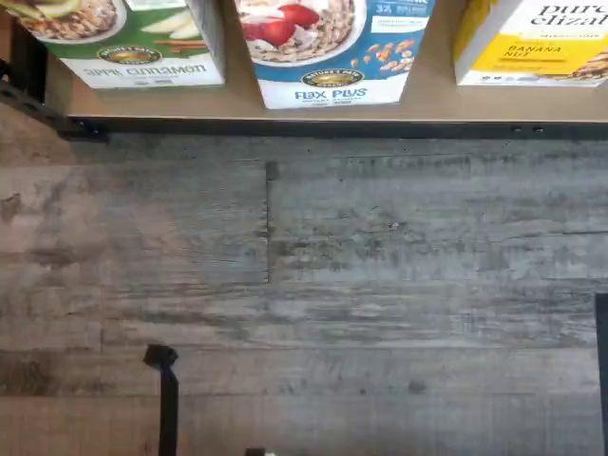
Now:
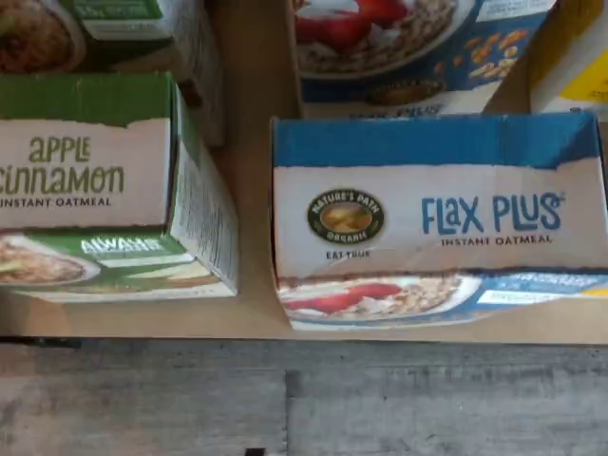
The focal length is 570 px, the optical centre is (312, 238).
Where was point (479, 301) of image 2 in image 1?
[373, 31]
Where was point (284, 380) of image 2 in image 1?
[265, 168]
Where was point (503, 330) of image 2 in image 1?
[423, 110]
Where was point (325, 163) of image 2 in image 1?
out of view
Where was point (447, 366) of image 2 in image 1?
[389, 156]
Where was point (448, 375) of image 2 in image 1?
[389, 163]
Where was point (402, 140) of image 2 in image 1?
out of view
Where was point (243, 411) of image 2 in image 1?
[234, 191]
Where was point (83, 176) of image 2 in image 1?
out of view
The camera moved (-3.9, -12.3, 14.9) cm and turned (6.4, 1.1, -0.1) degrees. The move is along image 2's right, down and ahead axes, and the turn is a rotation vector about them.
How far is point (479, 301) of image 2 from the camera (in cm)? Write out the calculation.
In image 1: (373, 31)
Lens distortion: small
Corrected for the turn = (373, 31) rotated by (-6.4, -1.1, 0.1) degrees = (360, 101)
Parallax in y = 101 - 301 = -200 px
Pixels from centre = 101 - 238 = -137 px
Depth = (focal length * move down - pixels from centre * move ahead) / parallax = (570 * (-12.3) - (-137) * 14.9) / (-200) = (-7011 - (-2041.3)) / (-200) = -4969.7 / (-200) = 24.8 cm
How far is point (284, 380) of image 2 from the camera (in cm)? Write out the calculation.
In image 1: (265, 168)
Lens distortion: small
Corrected for the turn = (265, 168) rotated by (-6.4, -1.1, 0.1) degrees = (254, 232)
Parallax in y = 232 - 380 = -148 px
Pixels from centre = 232 - 238 = -6 px
Depth = (focal length * move down - pixels from centre * move ahead) / parallax = (570 * (-12.3) - (-6) * 14.9) / (-148) = (-7011 - (-89.4)) / (-148) = -6921.6 / (-148) = 46.8 cm
